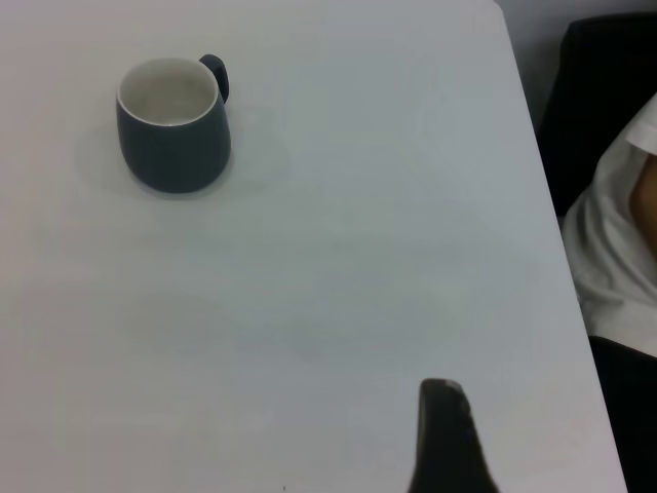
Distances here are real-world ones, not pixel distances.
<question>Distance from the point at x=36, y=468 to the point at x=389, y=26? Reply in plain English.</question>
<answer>The distance from the point at x=389, y=26 to the point at x=36, y=468 is 56.2cm.</answer>
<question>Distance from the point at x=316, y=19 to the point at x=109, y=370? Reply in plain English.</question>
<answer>The distance from the point at x=109, y=370 to the point at x=316, y=19 is 44.7cm.</answer>
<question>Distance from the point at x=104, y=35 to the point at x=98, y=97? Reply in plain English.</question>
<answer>The distance from the point at x=98, y=97 to the point at x=104, y=35 is 8.7cm.</answer>
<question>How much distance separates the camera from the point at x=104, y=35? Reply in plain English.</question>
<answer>The photo places the point at x=104, y=35 at a depth of 66.3cm.</answer>
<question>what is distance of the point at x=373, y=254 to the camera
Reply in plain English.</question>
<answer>The point at x=373, y=254 has a depth from the camera of 55.5cm.</answer>
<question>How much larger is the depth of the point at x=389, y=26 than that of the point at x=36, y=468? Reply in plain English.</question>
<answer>Seen from the camera, the point at x=389, y=26 lies further off than the point at x=36, y=468 by about 27.1cm.</answer>
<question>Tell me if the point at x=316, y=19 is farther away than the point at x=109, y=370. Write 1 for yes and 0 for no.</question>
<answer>1</answer>
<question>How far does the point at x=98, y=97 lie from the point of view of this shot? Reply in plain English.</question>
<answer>The distance between the lens and the point at x=98, y=97 is 61.9cm.</answer>
